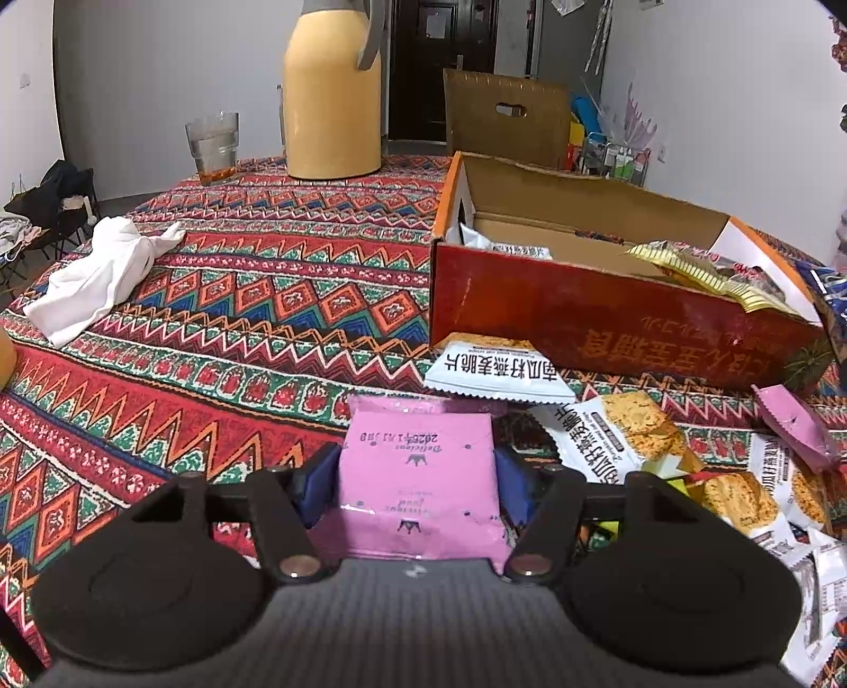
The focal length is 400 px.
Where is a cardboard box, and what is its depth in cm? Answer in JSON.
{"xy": [513, 118], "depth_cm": 95.5}
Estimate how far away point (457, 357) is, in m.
0.17
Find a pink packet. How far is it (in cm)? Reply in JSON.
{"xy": [416, 476], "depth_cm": 12.8}
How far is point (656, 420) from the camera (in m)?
0.16
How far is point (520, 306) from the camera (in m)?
0.20
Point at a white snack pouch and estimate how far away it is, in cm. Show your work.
Position in the image: (507, 373)
Opposite edges: (432, 364), (563, 380)
Size in the image = √((563 - 432)² + (380 - 364)²) = 132 px
Real size ≈ 5.7 cm
Distance from the camera = focal length · real size / size in the image = 400 · 5.7 / 132 = 17.3 cm
